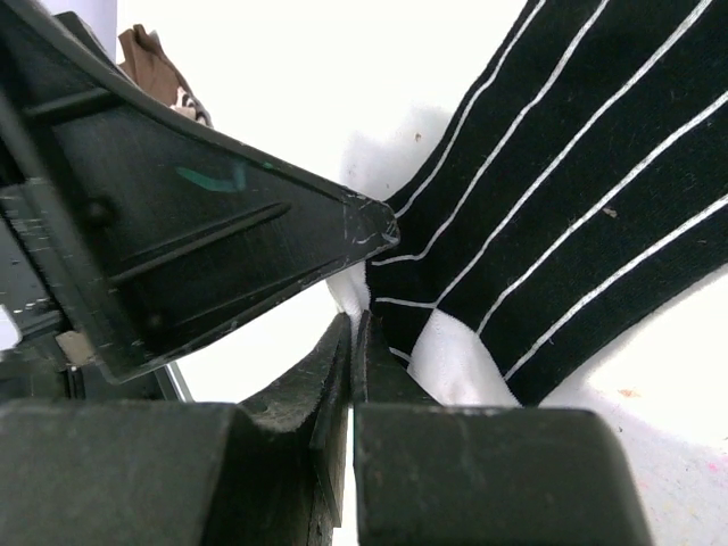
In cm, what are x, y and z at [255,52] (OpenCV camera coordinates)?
(-6.6, -12.3, 25.0)

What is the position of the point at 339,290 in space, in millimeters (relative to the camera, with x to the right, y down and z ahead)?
(-13, 8, 175)

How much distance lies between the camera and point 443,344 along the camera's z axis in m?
0.15

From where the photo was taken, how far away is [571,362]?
118 millimetres

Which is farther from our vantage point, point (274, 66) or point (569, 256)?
point (274, 66)

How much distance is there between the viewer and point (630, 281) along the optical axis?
0.10 m

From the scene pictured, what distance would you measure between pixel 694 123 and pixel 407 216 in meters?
0.09

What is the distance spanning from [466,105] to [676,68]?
58mm

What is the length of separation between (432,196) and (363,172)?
0.150 feet

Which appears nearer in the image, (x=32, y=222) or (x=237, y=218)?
(x=32, y=222)

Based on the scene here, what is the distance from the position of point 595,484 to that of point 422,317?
0.12 metres

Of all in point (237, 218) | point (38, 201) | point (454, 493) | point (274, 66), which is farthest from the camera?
point (274, 66)

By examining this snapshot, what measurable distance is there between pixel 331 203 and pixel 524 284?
0.196ft

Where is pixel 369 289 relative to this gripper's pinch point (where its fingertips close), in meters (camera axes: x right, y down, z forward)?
(0.004, -0.012, 0.015)

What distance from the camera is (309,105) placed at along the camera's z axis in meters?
0.21

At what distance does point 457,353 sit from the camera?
0.469ft

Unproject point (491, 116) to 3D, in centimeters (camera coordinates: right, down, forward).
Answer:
(3.5, -4.5, 13.1)

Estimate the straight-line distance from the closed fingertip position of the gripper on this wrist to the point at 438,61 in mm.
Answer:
93

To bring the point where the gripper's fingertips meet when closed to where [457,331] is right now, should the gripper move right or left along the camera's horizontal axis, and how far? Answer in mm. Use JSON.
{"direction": "right", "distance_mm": 32}

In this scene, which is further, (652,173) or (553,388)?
(553,388)

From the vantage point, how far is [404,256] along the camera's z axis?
0.521ft

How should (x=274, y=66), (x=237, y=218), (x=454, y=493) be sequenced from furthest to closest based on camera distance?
(x=274, y=66), (x=237, y=218), (x=454, y=493)

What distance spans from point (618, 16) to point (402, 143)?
7.9cm

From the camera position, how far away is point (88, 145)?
0.10 meters

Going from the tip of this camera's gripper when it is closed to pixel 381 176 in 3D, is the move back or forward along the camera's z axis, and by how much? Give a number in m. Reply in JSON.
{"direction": "forward", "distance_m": 0.027}

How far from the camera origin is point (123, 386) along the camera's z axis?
1.383 ft

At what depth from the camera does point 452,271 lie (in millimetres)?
144
